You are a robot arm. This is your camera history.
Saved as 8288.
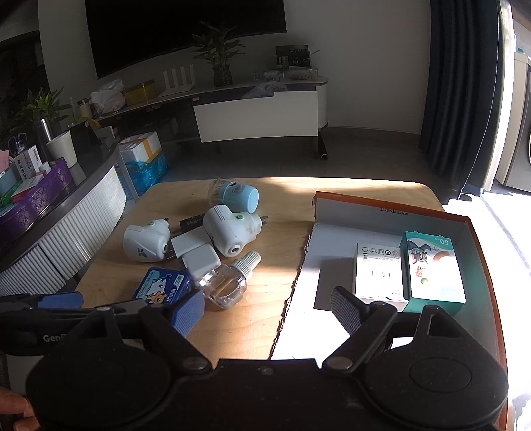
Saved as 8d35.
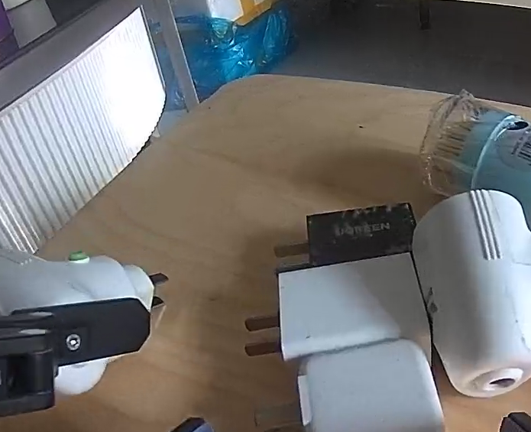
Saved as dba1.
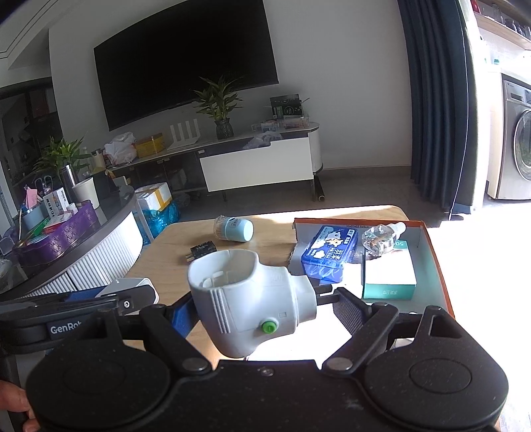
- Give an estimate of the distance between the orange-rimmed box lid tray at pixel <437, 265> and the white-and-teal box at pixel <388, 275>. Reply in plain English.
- It's about 6.9 centimetres.
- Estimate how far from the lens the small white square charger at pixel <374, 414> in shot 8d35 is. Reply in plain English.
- Roughly 14.8 centimetres from the viewpoint.
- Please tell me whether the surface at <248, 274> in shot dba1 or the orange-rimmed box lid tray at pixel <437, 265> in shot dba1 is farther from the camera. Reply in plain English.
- The orange-rimmed box lid tray at pixel <437, 265> in shot dba1 is further.
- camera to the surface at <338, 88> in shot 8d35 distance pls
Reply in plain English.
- 35.6 centimetres, roughly.
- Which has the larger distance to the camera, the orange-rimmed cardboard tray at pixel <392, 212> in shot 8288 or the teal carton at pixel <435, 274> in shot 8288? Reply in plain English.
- The orange-rimmed cardboard tray lies farther out.
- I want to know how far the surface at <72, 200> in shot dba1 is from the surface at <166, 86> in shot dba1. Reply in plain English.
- Close to 110.7 centimetres.
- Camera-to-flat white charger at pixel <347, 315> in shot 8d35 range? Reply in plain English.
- Maybe 18.0 centimetres.
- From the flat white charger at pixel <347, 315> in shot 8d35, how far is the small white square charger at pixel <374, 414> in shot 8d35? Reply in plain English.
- Just about 3.9 centimetres.
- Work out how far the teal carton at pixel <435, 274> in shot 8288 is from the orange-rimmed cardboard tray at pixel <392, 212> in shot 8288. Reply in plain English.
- About 10.3 centimetres, straight-line.
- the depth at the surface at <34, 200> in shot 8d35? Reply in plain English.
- Around 52.7 centimetres.
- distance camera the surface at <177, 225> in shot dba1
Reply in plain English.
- Estimated at 58.9 centimetres.
